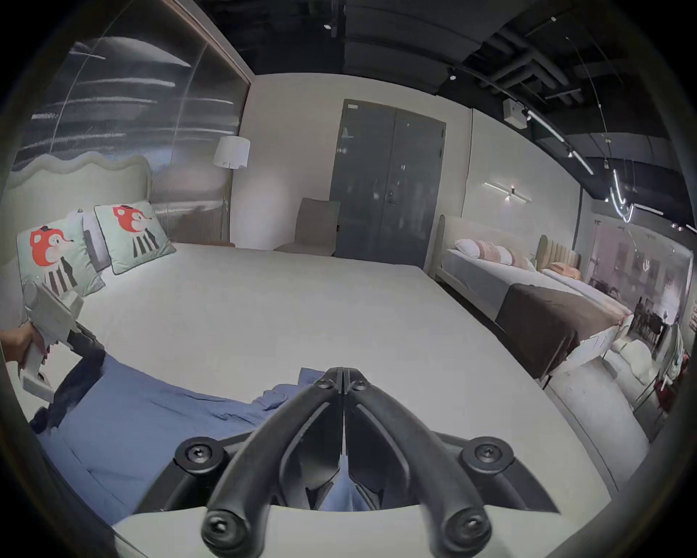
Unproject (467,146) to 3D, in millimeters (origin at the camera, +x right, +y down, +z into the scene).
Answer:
(1744, -1961, 2276)

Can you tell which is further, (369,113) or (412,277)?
(369,113)

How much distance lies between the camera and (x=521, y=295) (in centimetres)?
117.9

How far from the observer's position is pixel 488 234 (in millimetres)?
2505

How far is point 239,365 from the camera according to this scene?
1.058 ft

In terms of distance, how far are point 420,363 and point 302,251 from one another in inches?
52.91

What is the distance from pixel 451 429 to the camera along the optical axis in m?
0.245

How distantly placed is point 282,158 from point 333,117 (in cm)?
86.8

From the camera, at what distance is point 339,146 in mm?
2270

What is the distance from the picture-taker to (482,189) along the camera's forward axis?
8.116ft

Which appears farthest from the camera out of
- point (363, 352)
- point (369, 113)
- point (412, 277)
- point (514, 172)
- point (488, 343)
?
point (514, 172)

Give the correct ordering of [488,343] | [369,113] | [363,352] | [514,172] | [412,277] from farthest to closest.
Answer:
[514,172]
[369,113]
[412,277]
[488,343]
[363,352]

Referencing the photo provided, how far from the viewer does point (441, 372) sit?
1.238 ft

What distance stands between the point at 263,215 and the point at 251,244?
0.431 metres

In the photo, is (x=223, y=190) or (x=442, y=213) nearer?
(x=223, y=190)

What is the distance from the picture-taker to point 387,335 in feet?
1.628

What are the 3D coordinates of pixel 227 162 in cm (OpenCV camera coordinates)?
(-120.6, -116.9, 160.5)

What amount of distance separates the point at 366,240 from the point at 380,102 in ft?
6.413

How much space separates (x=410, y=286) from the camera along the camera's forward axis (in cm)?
86.6

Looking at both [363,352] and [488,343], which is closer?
[363,352]

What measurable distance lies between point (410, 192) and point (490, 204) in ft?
4.462

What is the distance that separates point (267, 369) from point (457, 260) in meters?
2.396

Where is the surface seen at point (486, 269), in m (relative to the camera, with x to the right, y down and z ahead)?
(1.304, -0.099, 1.671)
